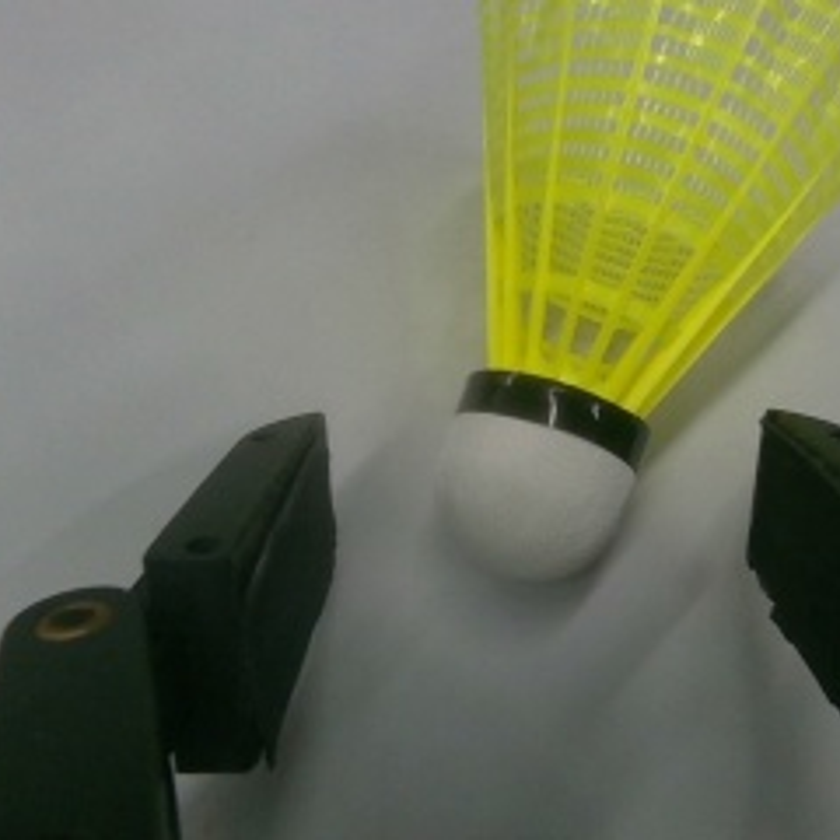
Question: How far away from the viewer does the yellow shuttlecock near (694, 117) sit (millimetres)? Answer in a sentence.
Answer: The distance from the camera to the yellow shuttlecock near (694, 117) comes out to 84 mm.

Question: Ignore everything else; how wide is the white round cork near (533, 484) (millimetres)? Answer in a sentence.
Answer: Width-wise, the white round cork near (533, 484) comes in at 21 mm.

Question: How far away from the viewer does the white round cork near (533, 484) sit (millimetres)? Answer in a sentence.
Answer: From where the picture was taken, the white round cork near (533, 484) is about 85 mm away.

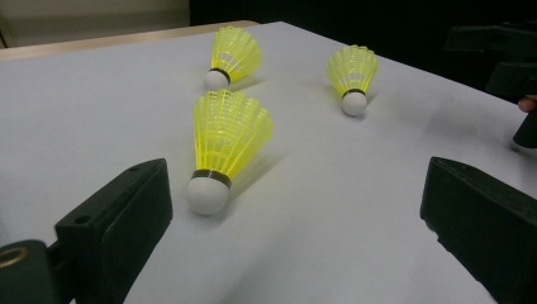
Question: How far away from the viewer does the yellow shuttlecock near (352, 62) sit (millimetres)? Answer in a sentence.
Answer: The distance from the camera to the yellow shuttlecock near (352, 62) comes out to 324 mm.

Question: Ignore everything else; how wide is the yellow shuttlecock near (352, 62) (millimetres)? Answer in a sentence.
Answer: Width-wise, the yellow shuttlecock near (352, 62) comes in at 55 mm.

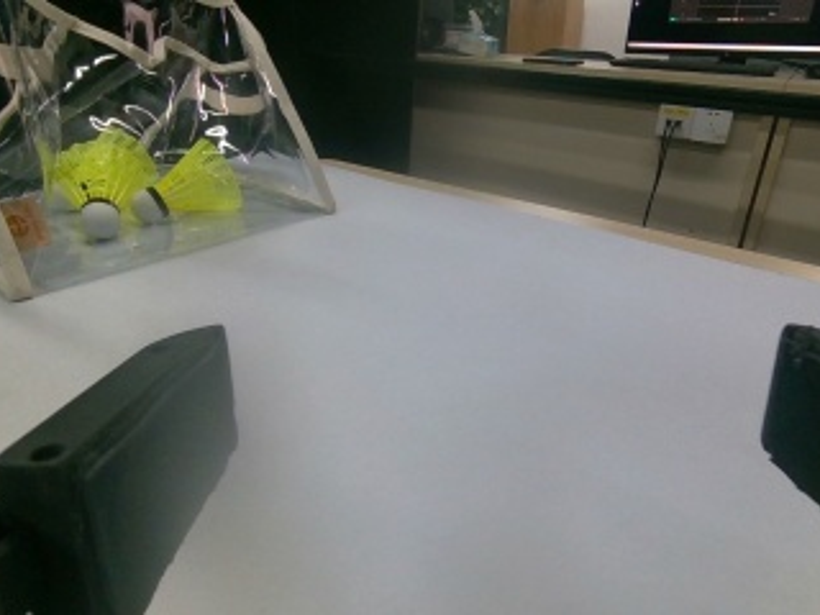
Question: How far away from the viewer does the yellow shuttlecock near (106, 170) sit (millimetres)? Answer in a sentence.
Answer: The distance from the camera to the yellow shuttlecock near (106, 170) comes out to 400 mm.

